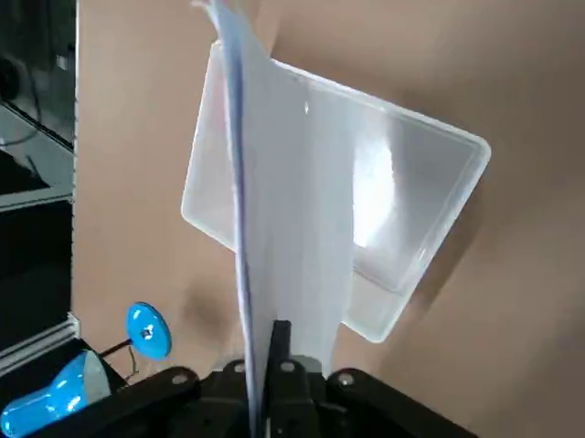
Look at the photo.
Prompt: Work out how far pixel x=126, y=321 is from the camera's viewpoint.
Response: About 0.818m.

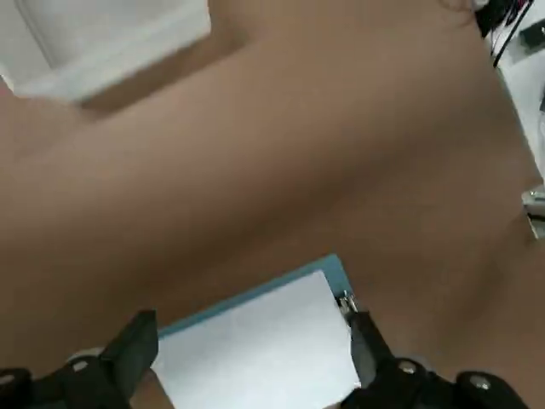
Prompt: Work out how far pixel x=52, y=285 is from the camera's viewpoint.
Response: About 0.483m.

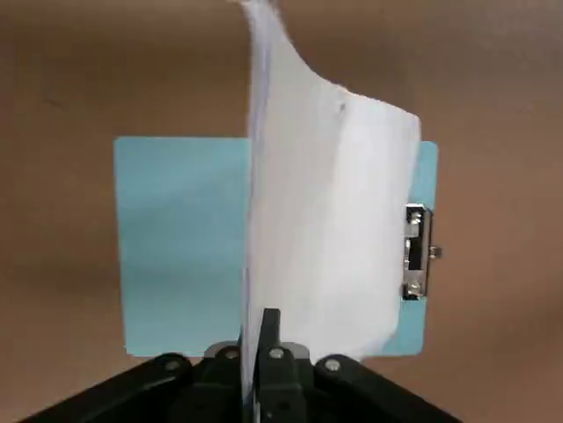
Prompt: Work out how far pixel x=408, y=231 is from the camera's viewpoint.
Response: About 0.331m.

